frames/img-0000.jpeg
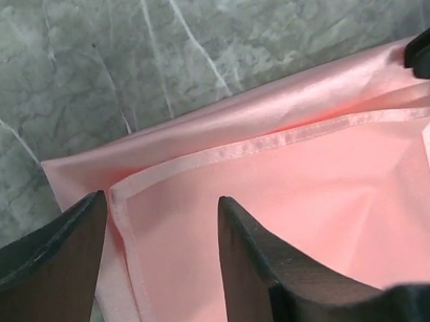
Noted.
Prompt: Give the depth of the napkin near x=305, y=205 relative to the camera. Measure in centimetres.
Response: around 24.1 cm

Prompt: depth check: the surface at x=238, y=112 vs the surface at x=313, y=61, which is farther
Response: the surface at x=313, y=61

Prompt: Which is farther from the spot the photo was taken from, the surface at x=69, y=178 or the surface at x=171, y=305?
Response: the surface at x=171, y=305

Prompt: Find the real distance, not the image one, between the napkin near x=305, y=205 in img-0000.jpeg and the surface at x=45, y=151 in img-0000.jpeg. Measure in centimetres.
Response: around 14.5 cm

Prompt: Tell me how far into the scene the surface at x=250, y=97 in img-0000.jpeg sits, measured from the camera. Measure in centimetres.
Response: around 21.0 cm

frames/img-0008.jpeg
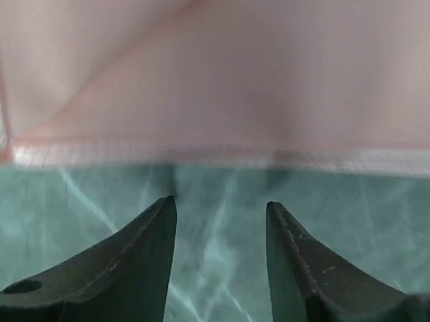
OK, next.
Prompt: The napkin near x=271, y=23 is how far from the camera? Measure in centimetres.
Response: around 11.9 cm

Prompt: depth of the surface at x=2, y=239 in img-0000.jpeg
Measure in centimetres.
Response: around 16.4 cm

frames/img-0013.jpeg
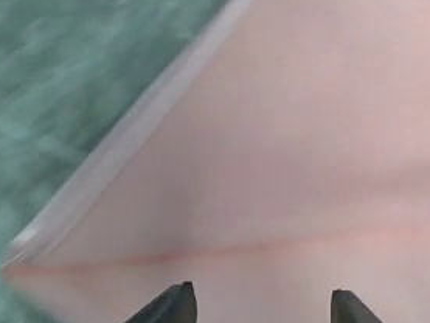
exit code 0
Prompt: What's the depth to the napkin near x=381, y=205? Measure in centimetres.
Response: around 26.7 cm

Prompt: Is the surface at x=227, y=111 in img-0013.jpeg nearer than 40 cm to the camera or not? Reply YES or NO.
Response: YES

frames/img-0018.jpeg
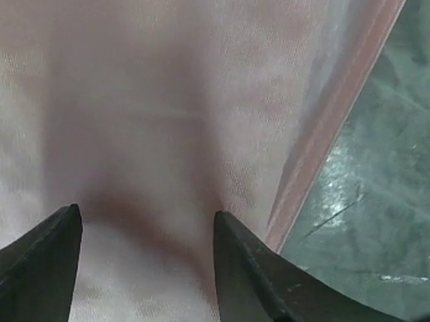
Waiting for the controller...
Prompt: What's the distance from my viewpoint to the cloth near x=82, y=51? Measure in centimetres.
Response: around 14.8 cm

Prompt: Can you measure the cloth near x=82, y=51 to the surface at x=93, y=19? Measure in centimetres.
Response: around 1.0 cm

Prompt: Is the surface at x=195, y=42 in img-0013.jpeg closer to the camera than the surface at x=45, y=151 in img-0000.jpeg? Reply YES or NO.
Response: NO

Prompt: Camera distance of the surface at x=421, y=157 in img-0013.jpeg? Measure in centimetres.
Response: around 27.5 cm

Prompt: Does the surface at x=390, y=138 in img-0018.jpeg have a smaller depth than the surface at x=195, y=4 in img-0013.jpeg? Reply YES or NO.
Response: YES

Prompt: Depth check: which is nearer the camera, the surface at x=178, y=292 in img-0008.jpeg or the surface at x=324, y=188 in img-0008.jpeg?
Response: the surface at x=324, y=188 in img-0008.jpeg

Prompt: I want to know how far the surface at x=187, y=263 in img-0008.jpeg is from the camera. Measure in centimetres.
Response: around 18.1 cm

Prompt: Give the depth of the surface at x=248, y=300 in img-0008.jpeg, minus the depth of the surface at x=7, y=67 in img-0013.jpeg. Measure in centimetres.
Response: -4.4 cm

